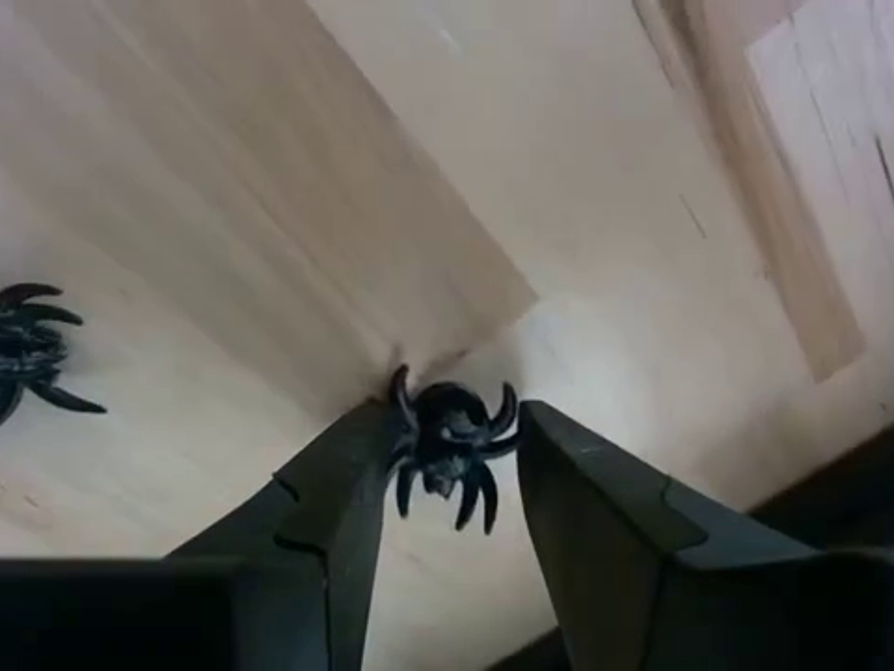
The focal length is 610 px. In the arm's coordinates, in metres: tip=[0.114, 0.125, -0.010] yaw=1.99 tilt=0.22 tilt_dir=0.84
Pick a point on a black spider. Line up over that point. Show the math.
Black spider: pixel (447, 442)
Going straight down, the gripper lands at: (465, 434)
Error right in the picture ≈ -0.004 m
Error up in the picture ≈ -0.001 m
Picture right, in the arm's axes = (cos(yaw), sin(yaw)) = (cos(1.99), sin(1.99)) = (-0.407, 0.913)
Picture up, in the arm's axes = (-sin(yaw), cos(yaw)) = (-0.913, -0.407)
Move = error right × picture right + error up × picture up = -0.004 × (-0.407, 0.913) + (-0.001) × (-0.913, -0.407) = (0.003, -0.003) m
Goal = tip + move = (0.114, 0.125) + (0.003, -0.003) = (0.117, 0.122) m
Distance to move = √(0.003² + (-0.003)²) = 0.004 m
Lined up already (within 0.02 m)? 0.004 < 0.02, so yes
